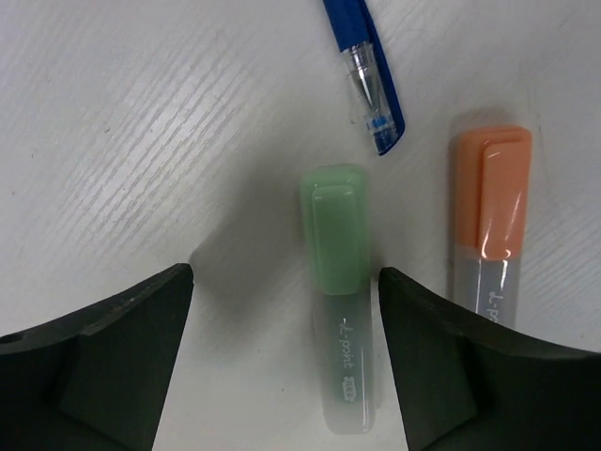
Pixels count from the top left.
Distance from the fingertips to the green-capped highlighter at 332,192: 1.7 inches.
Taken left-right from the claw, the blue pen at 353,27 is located 0.9 inches to the right.
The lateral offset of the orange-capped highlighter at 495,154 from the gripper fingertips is 2.7 inches to the right.
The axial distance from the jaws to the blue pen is 1.5 inches.
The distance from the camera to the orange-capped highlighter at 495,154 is 4.6 inches.
